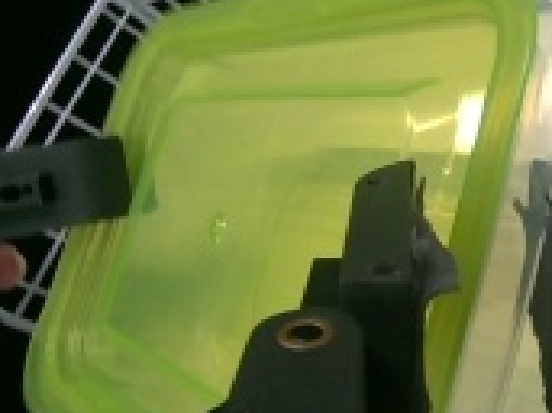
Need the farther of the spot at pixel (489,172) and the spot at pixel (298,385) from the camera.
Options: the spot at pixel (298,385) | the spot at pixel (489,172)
the spot at pixel (489,172)

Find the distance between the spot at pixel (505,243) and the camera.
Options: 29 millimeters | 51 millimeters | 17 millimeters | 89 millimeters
89 millimeters

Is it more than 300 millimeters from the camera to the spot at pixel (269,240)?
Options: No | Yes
No

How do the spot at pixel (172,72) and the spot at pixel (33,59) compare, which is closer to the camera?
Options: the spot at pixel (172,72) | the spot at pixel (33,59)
the spot at pixel (172,72)

